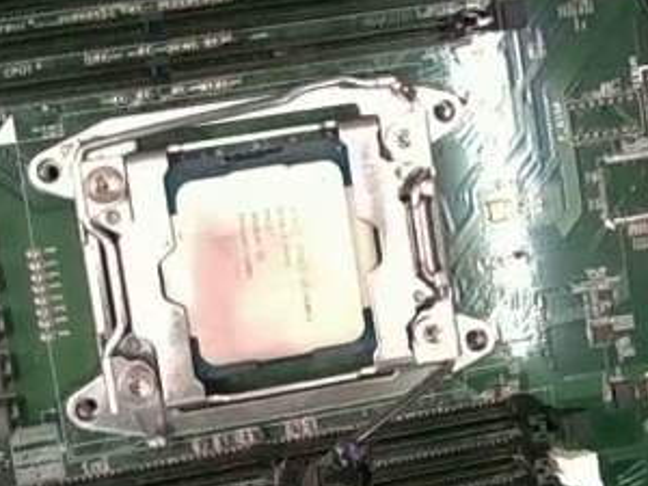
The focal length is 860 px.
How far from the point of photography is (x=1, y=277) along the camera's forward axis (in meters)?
0.20

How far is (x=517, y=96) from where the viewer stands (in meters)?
0.21

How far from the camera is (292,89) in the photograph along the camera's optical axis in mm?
200

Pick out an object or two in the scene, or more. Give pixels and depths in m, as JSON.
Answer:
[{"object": "motherboard socket", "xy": [122, 281], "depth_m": 0.196}, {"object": "cpu", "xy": [266, 262], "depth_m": 0.198}]

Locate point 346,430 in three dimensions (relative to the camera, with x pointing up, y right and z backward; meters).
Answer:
(-0.045, 0.005, -0.213)

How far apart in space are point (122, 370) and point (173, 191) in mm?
43

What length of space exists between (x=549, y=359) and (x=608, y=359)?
0.02 metres

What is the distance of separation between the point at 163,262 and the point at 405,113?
6.7 cm

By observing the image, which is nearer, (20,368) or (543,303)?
(20,368)

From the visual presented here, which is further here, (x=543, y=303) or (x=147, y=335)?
(x=543, y=303)

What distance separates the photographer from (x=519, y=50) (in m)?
0.21

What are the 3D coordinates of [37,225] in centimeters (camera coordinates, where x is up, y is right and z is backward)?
(0.4, -6.7, -19.6)

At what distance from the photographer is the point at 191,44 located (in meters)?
0.20

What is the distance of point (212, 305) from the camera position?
198 millimetres

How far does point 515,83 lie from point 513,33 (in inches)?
0.48

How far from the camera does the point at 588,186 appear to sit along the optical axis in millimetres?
218

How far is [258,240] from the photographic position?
0.20m
